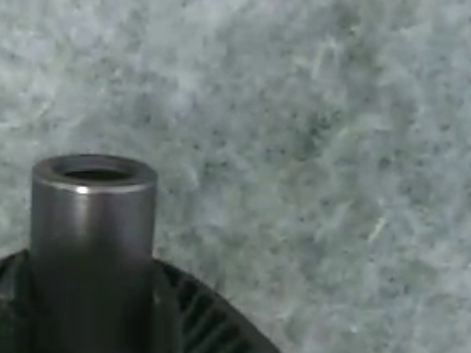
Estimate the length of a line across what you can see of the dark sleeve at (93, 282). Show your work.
Actual span ≈ 1.8 cm
Endpoints: (36, 280), (151, 284)
Span in the image = √((151 - 36)² + (284 - 280)²) = 115 px
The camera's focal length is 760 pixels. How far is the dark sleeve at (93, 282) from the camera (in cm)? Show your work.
Distance from the camera = focal length · actual span / span in the image = 760 · 1.8 / 115 = 11.9 cm
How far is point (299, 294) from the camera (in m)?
0.141
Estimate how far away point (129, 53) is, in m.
0.135
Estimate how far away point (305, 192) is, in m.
0.140
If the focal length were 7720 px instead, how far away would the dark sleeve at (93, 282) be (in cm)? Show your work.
Distance from the camera = focal length · actual span / span in the image = 7720 · 1.8 / 115 = 120.8 cm
